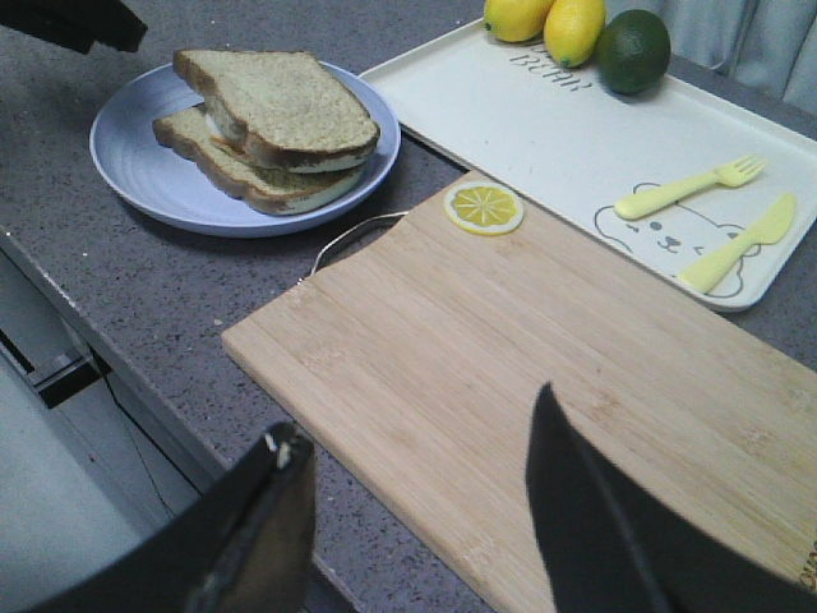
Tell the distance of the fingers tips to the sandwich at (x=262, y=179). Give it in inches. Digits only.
14.4

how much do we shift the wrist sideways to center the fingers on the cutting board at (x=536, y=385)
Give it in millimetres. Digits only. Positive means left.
-71

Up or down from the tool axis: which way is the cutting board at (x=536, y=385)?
down

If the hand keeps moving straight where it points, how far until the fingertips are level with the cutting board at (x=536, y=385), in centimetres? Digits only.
22.0

